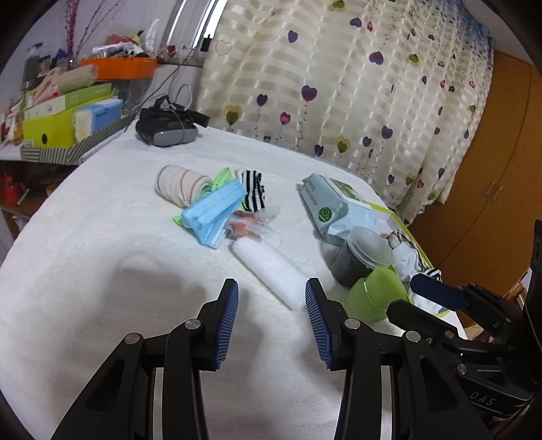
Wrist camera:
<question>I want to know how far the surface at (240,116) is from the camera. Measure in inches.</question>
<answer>24.9</answer>
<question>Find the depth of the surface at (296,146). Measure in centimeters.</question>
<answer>80.3</answer>
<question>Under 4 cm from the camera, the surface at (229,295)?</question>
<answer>no</answer>
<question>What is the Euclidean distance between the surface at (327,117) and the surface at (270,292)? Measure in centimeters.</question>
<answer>69.7</answer>
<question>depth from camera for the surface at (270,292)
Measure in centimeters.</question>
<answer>21.2</answer>
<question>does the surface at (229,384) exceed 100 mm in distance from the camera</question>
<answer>yes</answer>
